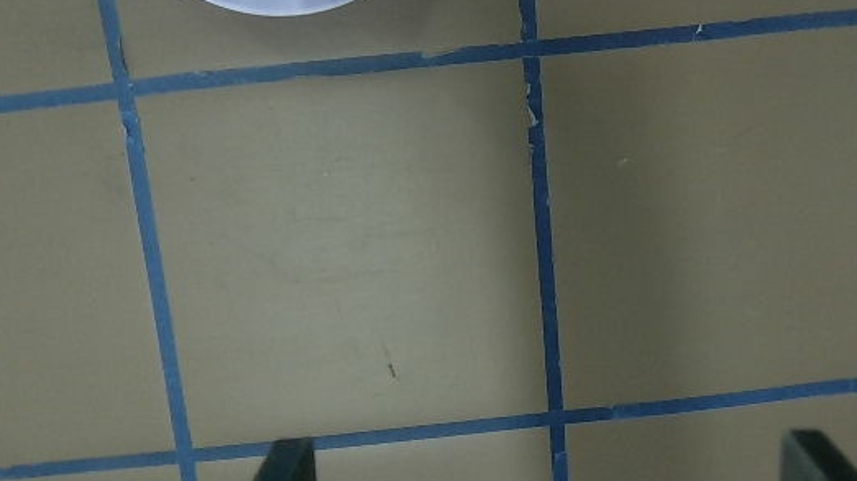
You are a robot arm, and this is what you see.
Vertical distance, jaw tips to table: 31.5 cm.
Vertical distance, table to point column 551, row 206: 0.0 cm.
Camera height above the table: 46.1 cm.
